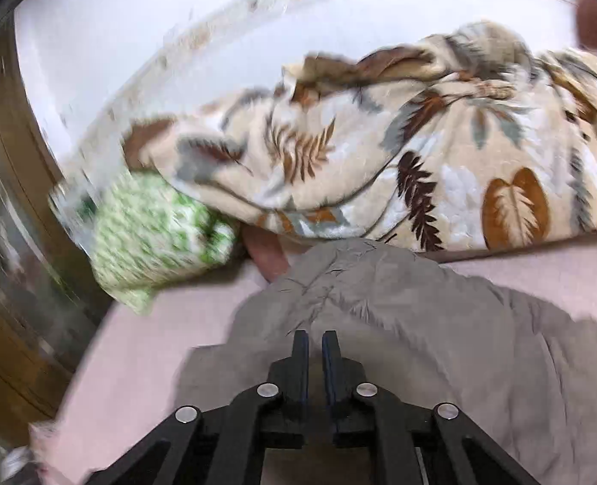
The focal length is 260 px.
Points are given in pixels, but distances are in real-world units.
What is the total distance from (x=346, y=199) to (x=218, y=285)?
12.50 inches

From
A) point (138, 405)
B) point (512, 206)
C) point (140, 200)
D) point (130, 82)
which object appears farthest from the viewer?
point (130, 82)

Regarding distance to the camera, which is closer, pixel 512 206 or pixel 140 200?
pixel 512 206

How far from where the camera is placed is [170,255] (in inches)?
16.01

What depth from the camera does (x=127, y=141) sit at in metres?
0.542

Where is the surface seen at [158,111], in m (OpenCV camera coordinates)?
(-0.430, -0.411, 0.655)

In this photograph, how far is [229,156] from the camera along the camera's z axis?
0.398 m

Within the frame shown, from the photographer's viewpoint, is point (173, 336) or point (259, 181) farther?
point (173, 336)

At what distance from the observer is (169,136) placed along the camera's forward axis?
419mm

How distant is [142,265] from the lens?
18.09 inches

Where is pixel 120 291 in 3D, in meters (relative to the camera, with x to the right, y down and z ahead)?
(-0.506, 0.124, 0.610)

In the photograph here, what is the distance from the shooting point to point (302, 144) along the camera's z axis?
0.391 m

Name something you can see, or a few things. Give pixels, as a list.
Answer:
- jacket [444,338]

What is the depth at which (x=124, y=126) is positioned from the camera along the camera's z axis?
0.700 m

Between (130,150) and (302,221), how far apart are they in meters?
0.507

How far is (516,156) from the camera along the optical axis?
9.96 inches

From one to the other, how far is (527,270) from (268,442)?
409 millimetres

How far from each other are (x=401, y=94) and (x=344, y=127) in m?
0.106
